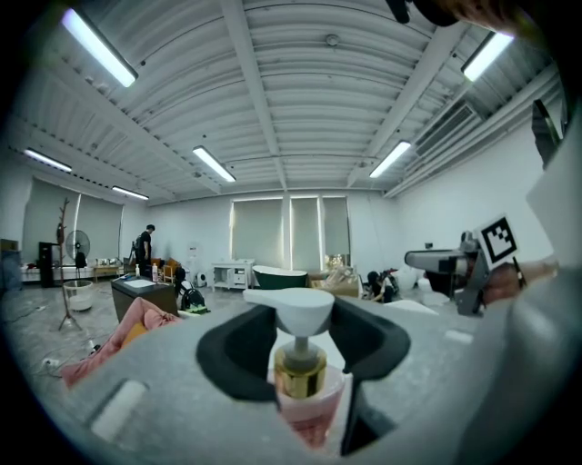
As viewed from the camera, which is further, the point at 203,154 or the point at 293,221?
the point at 293,221

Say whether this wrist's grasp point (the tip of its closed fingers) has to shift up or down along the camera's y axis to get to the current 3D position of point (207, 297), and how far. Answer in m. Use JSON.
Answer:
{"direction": "down", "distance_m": 1.567}

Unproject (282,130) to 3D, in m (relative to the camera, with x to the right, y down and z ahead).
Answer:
(-0.252, -1.564, 1.929)

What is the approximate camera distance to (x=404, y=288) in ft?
8.755

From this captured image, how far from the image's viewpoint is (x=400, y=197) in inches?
141.25

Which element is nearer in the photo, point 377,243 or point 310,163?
point 310,163

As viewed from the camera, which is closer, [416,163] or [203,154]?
[203,154]

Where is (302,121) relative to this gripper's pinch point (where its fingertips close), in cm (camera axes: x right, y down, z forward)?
(5.4, -163.6, 163.4)

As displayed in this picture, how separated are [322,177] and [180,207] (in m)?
4.748

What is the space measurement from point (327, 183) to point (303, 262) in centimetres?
232.3

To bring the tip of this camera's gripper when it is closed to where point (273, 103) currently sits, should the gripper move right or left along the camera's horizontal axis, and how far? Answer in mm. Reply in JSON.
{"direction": "left", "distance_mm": 333}

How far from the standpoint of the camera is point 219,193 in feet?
12.021

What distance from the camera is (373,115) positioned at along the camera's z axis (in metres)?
1.543

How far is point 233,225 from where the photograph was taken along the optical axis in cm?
391.0

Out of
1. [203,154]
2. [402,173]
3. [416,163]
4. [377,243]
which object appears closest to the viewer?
[203,154]

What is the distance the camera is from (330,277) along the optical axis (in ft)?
8.643

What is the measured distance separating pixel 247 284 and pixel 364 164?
3658mm

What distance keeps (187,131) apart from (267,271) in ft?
10.418

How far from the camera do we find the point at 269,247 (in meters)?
3.815

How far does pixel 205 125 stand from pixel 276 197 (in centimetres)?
261.9

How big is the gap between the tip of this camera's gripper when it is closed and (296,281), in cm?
305.5

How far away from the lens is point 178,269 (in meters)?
1.733

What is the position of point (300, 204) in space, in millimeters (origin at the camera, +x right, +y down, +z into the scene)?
(72, -680, 3988)

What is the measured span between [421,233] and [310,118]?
3.605m

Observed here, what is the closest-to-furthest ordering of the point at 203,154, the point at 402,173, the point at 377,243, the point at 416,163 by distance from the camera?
1. the point at 203,154
2. the point at 416,163
3. the point at 402,173
4. the point at 377,243

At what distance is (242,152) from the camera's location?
2354 mm

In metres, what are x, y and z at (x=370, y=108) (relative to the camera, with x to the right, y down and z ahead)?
(1.006, -1.667, 1.424)
